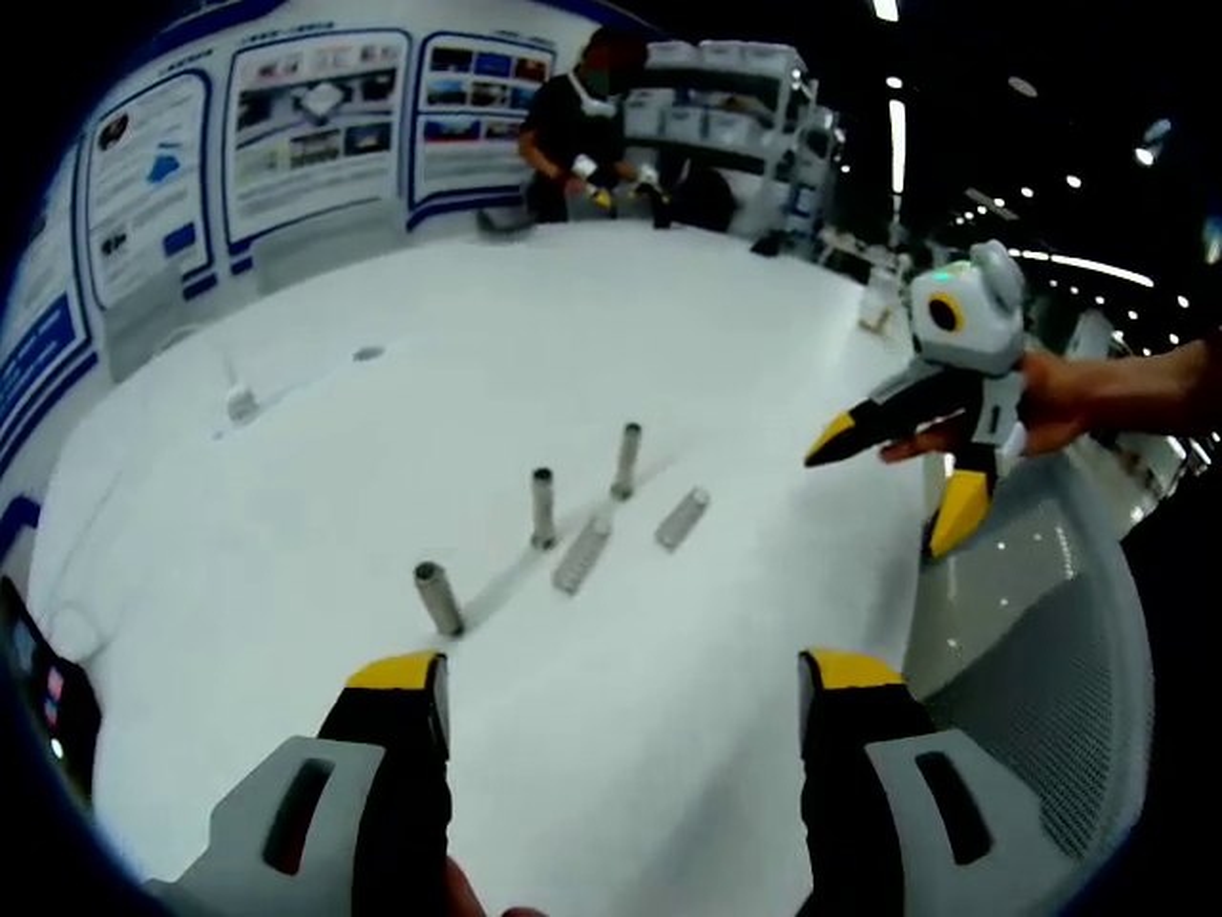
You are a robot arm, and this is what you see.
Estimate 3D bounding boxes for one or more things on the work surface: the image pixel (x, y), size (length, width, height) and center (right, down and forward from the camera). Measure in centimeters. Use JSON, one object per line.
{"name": "metal cylinder", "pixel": [432, 583], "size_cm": [1.3, 1.0, 5.6], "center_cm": [-8.1, 7.1, 17.5]}
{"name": "metal cylinder", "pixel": [545, 535], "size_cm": [1.4, 1.1, 5.6], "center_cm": [-3.8, 3.1, 22.9]}
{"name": "metal cylinder", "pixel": [623, 484], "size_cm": [1.3, 0.8, 5.5], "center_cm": [1.0, 0.6, 26.7]}

